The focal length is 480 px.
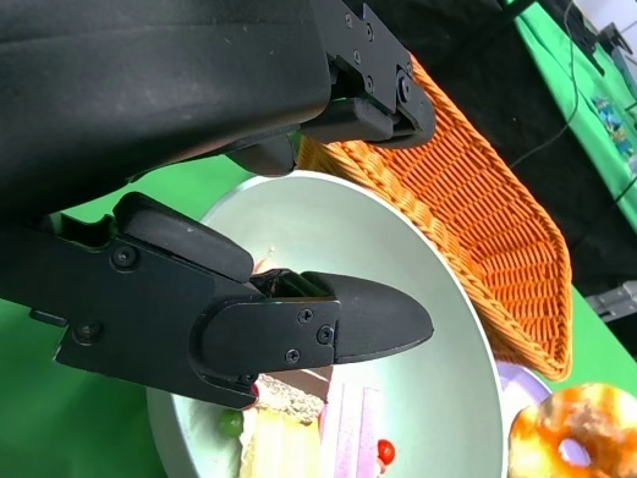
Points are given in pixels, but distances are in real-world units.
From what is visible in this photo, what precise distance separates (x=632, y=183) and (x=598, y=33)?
2.562 ft

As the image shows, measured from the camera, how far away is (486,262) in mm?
489

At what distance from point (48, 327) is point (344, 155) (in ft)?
0.613

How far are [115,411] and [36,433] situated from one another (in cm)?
3.4

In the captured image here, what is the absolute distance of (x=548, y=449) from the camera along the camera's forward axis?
352 mm

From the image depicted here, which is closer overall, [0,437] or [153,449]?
[0,437]

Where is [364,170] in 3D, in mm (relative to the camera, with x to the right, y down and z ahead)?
(30, -44, 308)

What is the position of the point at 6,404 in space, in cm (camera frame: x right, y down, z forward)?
(-13.5, 7.2, 21.2)

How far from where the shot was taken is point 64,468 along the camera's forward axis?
0.213m

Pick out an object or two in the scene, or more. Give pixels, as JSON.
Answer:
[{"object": "bowl", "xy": [432, 374]}]

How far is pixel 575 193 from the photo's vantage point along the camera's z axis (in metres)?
0.915

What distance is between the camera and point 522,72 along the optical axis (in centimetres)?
84.2

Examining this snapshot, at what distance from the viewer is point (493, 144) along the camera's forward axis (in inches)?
36.31

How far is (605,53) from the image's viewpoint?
125.7 cm

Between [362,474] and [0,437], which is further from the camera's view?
[362,474]

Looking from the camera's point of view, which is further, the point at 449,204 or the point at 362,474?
the point at 449,204

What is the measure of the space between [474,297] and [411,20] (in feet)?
2.284

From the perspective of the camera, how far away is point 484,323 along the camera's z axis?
33.7cm
